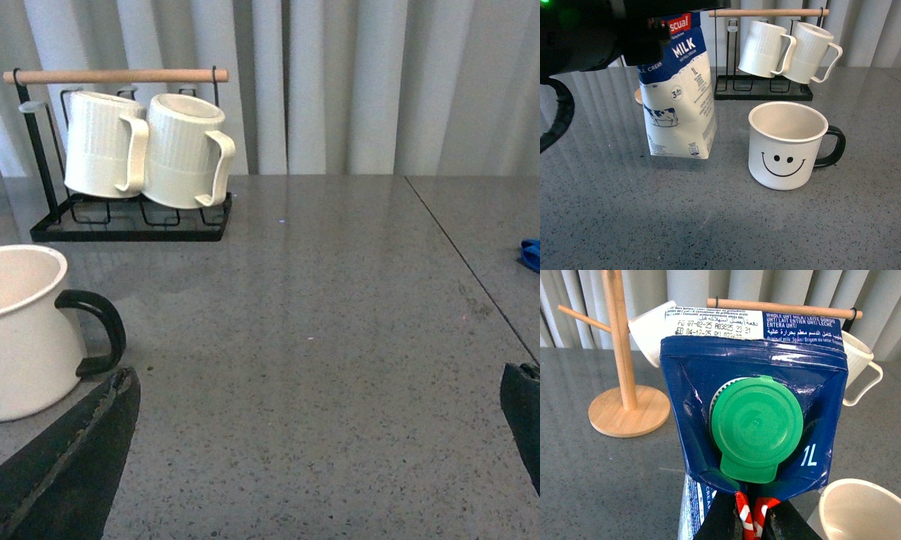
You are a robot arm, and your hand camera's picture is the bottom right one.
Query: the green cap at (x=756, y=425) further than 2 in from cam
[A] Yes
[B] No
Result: A
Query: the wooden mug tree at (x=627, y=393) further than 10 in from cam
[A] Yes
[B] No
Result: A
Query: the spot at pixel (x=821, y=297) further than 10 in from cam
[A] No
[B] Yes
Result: B
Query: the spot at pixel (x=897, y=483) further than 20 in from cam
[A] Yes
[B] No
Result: B
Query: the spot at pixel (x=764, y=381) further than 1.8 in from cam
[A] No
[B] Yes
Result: B
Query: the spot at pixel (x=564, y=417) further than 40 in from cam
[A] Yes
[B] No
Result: B
